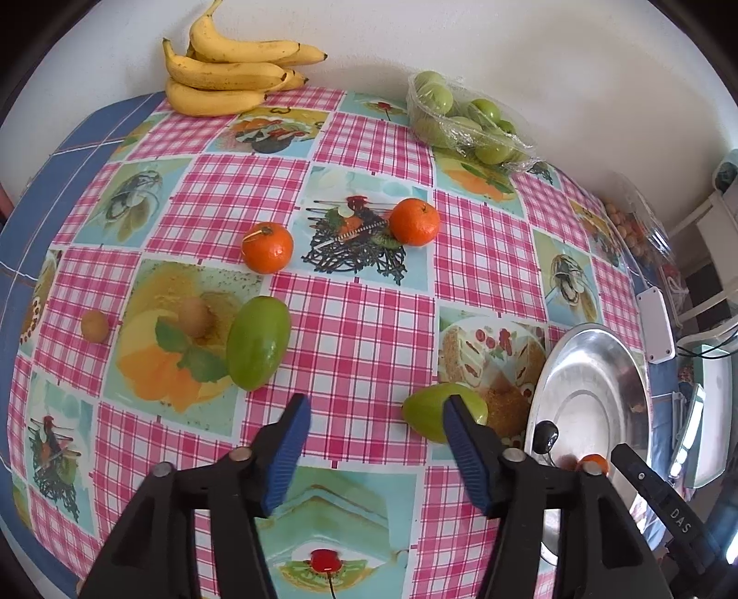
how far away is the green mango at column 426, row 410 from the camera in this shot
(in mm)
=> Roughly 161 millimeters.
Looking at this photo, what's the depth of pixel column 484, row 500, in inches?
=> Depth: 2.5 inches.
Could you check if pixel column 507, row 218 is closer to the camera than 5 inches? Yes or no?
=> No.
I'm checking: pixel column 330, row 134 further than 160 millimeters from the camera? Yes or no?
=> Yes.
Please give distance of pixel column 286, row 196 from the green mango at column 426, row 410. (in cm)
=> That's roughly 20.4 centimeters.
